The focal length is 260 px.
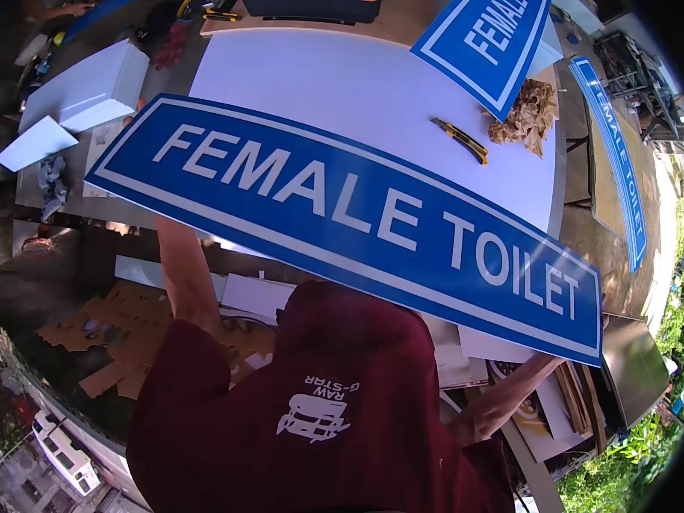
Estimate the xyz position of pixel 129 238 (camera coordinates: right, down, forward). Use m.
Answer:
(-1.410, -0.132, 1.333)

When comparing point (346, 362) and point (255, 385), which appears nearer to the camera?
point (255, 385)

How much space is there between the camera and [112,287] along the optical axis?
4.281 feet

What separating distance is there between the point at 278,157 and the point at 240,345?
1110 millimetres

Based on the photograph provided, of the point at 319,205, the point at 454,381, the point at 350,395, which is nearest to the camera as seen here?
the point at 350,395

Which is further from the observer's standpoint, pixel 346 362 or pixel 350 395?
pixel 346 362

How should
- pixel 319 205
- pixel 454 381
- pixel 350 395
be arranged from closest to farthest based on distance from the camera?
pixel 350 395
pixel 319 205
pixel 454 381

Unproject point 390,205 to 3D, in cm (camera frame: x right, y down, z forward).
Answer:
(5.8, -6.1, 30.9)

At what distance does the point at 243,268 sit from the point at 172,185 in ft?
3.857

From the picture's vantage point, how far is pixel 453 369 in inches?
47.00

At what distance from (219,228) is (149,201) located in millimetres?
103

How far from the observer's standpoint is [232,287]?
136.8 centimetres

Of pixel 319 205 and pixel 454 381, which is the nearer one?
pixel 319 205

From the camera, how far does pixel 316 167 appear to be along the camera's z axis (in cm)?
30.8

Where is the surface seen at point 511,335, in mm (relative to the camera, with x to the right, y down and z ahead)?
(216, 96, 271)

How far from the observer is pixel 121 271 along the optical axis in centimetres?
134.5

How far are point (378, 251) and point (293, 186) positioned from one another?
0.120 m

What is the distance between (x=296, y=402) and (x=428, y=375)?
19.2 cm

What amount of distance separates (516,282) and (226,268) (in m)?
1.360

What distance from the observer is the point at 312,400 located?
234 millimetres

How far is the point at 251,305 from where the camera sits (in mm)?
1357

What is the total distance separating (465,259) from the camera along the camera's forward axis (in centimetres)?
30.2

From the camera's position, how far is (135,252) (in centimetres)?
137.9
